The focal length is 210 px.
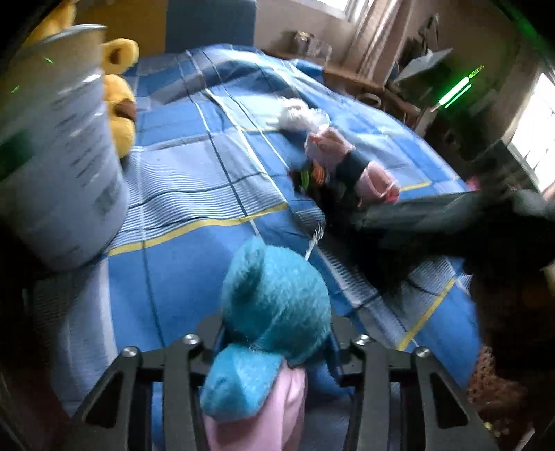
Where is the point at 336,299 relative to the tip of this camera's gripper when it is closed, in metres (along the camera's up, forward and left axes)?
(-0.009, 0.025, -0.048)

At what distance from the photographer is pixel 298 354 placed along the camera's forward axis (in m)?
0.08

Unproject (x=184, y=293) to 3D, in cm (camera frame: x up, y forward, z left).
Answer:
(-3.6, 13.7, 6.3)

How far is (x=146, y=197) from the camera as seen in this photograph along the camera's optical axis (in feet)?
0.57

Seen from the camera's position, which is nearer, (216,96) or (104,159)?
(104,159)

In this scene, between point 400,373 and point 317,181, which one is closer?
point 400,373

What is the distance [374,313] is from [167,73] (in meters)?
0.68

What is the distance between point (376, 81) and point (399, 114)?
466 millimetres

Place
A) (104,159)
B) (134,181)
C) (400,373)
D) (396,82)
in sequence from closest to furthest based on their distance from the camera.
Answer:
(400,373) < (104,159) < (134,181) < (396,82)

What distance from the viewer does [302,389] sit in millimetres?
79

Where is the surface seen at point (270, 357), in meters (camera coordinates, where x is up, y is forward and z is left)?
(-0.046, 0.076, 0.002)

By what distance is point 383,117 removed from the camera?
49.6 cm

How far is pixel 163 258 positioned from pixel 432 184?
0.46 metres

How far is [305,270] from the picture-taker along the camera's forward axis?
90 millimetres

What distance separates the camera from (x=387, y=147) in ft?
1.17

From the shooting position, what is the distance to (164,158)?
0.690 feet

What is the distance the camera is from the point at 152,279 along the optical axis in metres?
0.14

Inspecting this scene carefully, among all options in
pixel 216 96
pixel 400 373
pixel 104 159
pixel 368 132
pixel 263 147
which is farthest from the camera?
pixel 368 132

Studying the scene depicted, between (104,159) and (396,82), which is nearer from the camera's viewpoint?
(104,159)

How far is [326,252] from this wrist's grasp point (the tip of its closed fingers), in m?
0.07

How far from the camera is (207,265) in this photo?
152 millimetres

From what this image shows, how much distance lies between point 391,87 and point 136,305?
185.5 cm

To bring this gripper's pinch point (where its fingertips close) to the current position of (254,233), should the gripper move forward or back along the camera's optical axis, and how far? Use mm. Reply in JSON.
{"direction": "forward", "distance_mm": 47}

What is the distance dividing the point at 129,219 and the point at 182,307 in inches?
3.91

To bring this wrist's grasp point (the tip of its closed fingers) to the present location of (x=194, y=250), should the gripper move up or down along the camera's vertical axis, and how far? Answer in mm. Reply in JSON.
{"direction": "up", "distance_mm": 28}

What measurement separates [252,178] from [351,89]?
96.9 cm

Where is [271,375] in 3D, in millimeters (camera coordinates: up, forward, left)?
(-50, 68, 1)
